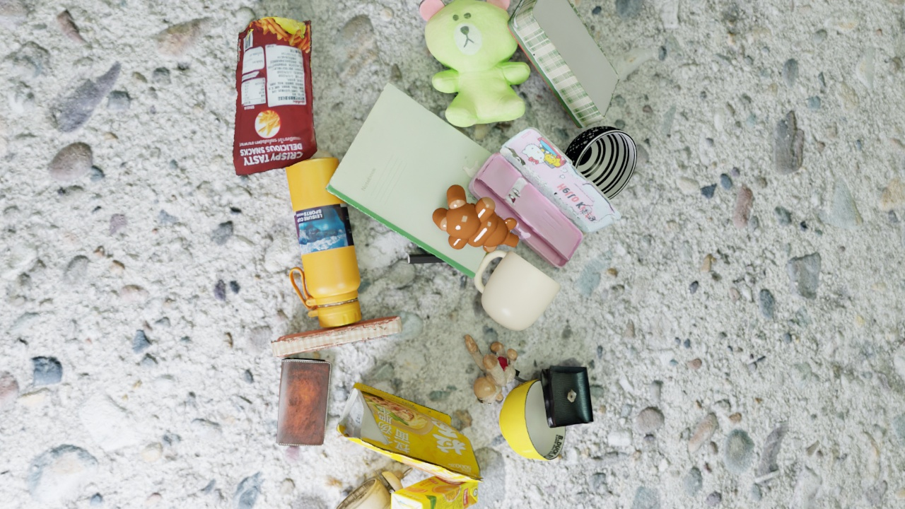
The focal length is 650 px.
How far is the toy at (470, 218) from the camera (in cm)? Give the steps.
Endpoints: (432, 221), (516, 221)
Real size ≈ 11.9 cm
Apparent size = 516 - 432 = 84 px
Distance from the camera = focal length * real size / apparent size = 650 * 11.9 / 84 = 92.1 cm
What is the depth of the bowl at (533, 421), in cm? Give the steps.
Endpoints: (515, 387), (553, 459)
Real size ≈ 12.2 cm
Apparent size = sqrt((553 - 515)^2 + (459 - 387)^2) = 81 px
Distance from the camera = focal length * real size / apparent size = 650 * 12.2 / 81 = 97.9 cm
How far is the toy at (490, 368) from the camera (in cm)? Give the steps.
Endpoints: (492, 342), (492, 403)
Real size ≈ 9.1 cm
Apparent size = 403 - 342 = 61 px
Distance from the camera = focal length * real size / apparent size = 650 * 9.1 / 61 = 97.0 cm
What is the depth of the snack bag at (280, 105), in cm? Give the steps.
Endpoints: (269, 17), (275, 169)
Real size ≈ 21.1 cm
Apparent size = sqrt((275 - 269)^2 + (169 - 17)^2) = 152 px
Distance from the camera = focal length * real size / apparent size = 650 * 21.1 / 152 = 90.2 cm
